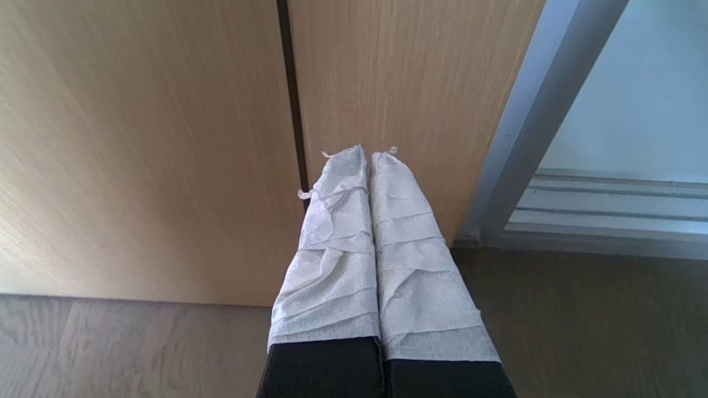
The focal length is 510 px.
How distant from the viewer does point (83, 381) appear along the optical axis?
70.2 centimetres

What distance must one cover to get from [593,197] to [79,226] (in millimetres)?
719

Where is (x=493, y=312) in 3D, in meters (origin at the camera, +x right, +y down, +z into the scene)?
(0.206, 0.169, 0.778)

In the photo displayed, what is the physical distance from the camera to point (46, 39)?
0.330 metres

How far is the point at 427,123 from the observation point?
15.73 inches

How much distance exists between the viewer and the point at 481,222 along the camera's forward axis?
2.498ft

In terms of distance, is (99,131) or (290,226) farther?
(290,226)

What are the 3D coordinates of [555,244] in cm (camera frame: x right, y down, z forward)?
(31.2, 7.2, 81.8)

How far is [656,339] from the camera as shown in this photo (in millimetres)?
760

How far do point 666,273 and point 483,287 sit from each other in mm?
282

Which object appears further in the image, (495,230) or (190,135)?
(495,230)

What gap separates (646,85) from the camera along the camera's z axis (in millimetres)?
921

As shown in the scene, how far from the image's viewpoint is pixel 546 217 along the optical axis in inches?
30.90

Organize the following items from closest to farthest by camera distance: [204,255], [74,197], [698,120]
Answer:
1. [74,197]
2. [204,255]
3. [698,120]

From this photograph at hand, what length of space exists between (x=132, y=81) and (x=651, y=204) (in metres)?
0.755

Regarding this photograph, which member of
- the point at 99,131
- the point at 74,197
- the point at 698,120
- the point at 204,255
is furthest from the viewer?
the point at 698,120

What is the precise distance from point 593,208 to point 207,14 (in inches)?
26.41

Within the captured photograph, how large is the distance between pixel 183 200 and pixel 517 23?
1.127 ft

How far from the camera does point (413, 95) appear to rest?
0.374 meters

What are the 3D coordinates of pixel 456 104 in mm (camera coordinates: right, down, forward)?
(75, -70, 382)

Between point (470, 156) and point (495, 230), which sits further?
point (495, 230)

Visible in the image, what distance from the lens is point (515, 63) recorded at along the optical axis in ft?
1.141

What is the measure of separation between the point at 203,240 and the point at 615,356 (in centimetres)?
59.3
